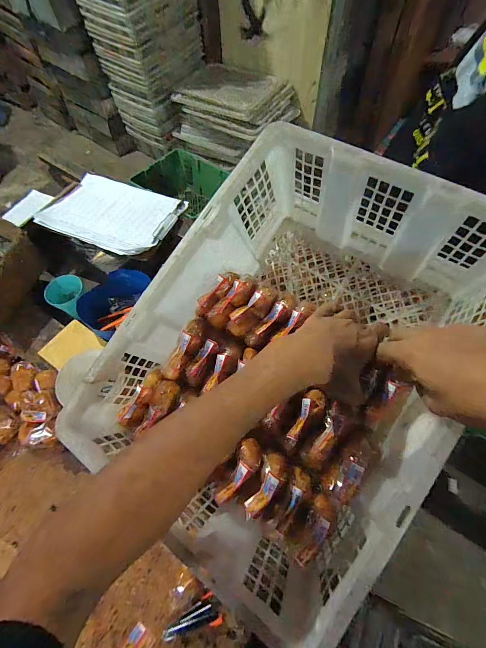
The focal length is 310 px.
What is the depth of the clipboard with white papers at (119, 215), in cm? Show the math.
Edges: (33, 221), (186, 203)
True size ≈ 40.3 cm
Apparent size = √((186 - 33)² + (221 - 203)²) = 154 px
Distance = focal length · true size / apparent size = 310 · 40.3 / 154 = 81.1 cm
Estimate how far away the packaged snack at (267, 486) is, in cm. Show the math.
Edges: (280, 453), (252, 518)
True size ≈ 8.1 cm
Apparent size = √((280 - 252)² + (518 - 453)²) = 71 px
Distance = focal length · true size / apparent size = 310 · 8.1 / 71 = 35.4 cm
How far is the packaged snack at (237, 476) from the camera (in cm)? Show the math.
Edges: (255, 438), (218, 506)
True size ≈ 9.1 cm
Apparent size = √((255 - 218)² + (506 - 438)²) = 77 px
Distance = focal length · true size / apparent size = 310 · 9.1 / 77 = 36.6 cm
